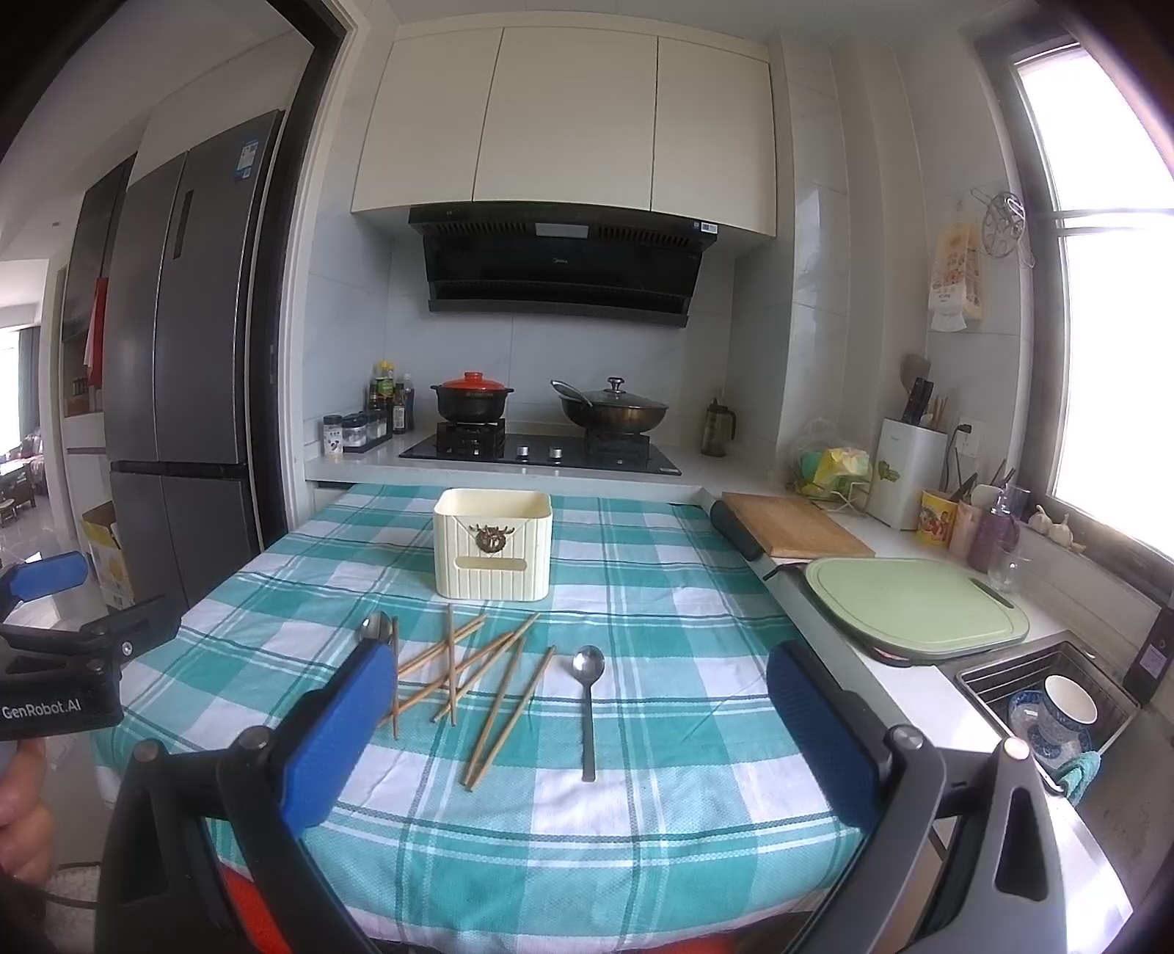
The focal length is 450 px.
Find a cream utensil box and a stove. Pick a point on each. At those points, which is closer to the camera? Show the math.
Cream utensil box: at (491, 538), depth ~ 59.0 cm
Stove: at (454, 442), depth ~ 127.4 cm
Compare the depths: 59.0 < 127.4
Closer: cream utensil box
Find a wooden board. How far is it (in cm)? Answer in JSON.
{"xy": [789, 528], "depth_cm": 76.9}
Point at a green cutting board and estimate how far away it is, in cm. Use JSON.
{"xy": [923, 610], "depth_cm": 48.4}
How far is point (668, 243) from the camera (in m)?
1.20
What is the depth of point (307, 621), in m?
0.50
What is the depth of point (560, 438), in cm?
154.9
